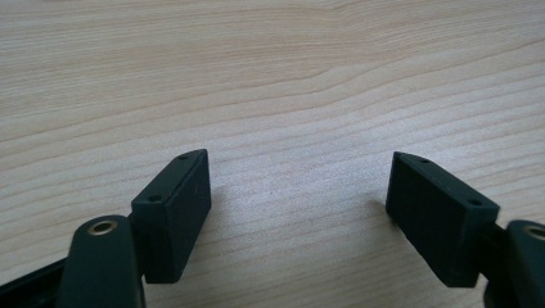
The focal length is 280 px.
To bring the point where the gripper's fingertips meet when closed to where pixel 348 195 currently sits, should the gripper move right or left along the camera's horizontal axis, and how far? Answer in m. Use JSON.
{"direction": "right", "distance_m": 0.021}

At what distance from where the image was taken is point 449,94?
137 mm

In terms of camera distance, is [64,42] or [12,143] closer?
[12,143]

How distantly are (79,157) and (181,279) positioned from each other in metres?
0.069

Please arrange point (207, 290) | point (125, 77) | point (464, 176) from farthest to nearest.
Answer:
point (125, 77) > point (464, 176) > point (207, 290)

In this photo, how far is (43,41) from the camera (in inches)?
5.99

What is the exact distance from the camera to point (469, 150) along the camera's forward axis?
0.122m

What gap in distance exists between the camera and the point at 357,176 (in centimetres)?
11.6

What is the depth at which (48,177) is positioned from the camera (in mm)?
113

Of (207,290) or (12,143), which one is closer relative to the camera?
(207,290)

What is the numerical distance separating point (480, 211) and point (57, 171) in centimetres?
14.5

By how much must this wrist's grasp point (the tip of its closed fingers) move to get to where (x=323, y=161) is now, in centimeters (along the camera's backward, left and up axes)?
(-0.5, -1.2, 0.5)

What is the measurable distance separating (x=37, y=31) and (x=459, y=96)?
0.229m

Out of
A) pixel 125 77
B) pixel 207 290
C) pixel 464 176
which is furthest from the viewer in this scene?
pixel 125 77

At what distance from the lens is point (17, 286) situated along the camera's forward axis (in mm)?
57

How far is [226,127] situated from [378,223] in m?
0.075

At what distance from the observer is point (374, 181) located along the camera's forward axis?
0.376 ft

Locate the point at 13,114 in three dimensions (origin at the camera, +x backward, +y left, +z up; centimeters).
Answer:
(-12.8, 12.0, 1.8)

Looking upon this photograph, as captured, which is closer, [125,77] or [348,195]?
[348,195]

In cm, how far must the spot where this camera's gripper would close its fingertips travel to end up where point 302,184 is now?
0.5

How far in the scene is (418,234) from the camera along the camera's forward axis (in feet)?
0.262

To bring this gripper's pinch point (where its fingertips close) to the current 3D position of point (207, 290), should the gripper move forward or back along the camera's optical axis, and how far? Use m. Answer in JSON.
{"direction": "back", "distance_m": 0.019}

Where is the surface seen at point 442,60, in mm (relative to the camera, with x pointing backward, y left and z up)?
(-147, -91, 50)

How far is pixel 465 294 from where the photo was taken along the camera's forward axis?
3.53 inches

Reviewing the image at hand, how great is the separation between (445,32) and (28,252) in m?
0.221

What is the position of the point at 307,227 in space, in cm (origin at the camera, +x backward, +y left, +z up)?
(-10.5, -1.3, -2.8)

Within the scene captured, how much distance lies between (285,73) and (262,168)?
0.178 ft
